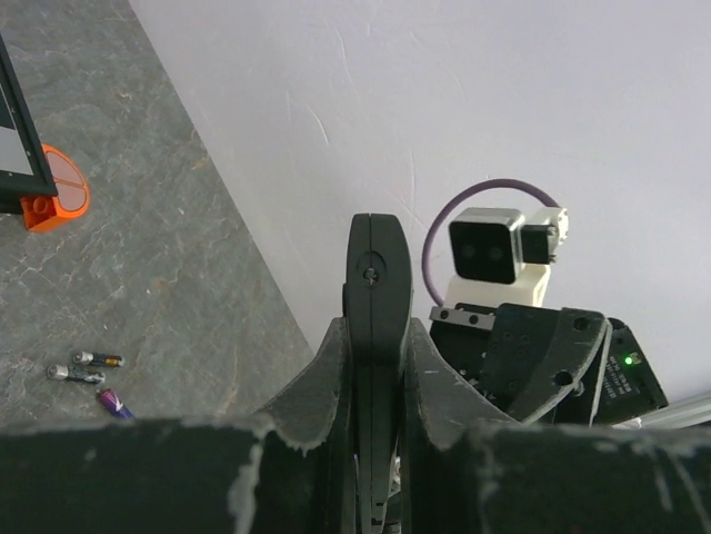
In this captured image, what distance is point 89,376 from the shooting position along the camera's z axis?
0.378 m

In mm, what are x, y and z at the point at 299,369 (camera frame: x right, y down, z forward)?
(-83, 155, 731)

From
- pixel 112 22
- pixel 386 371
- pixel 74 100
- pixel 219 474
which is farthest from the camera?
pixel 112 22

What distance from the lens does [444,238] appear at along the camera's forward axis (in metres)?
0.752

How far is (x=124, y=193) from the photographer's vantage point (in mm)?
518

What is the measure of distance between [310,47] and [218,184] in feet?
0.790

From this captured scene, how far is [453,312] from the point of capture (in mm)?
290

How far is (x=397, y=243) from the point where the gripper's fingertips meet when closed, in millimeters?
51

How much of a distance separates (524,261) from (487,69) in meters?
0.489

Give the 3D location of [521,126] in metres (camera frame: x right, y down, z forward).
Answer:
(0.244, -0.206, 0.689)

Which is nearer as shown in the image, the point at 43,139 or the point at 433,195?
the point at 43,139

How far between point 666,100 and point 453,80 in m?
0.301

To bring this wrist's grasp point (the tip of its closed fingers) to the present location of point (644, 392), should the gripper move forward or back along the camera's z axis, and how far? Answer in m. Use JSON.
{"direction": "forward", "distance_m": 0.127}

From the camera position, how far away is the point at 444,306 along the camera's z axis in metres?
0.299

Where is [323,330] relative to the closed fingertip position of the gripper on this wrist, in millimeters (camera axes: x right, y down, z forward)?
(-60, 89, 668)

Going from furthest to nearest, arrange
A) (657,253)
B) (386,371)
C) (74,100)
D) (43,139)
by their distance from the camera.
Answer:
(657,253) → (74,100) → (43,139) → (386,371)

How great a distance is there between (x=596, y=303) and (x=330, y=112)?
0.514m

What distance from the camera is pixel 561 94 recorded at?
0.667 m

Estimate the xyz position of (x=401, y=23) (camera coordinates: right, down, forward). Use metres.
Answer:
(0.066, -0.344, 0.676)

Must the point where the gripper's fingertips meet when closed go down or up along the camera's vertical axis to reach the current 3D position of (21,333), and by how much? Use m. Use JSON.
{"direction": "down", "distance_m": 0.028}

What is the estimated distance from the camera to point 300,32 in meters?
0.699

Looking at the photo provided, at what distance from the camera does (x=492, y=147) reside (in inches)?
27.71

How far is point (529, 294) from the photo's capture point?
27.9cm

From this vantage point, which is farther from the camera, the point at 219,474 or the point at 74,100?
the point at 74,100

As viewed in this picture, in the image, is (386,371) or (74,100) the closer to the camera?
(386,371)

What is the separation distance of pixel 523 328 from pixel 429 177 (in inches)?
20.02

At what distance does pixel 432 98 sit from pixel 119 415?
56.3 centimetres
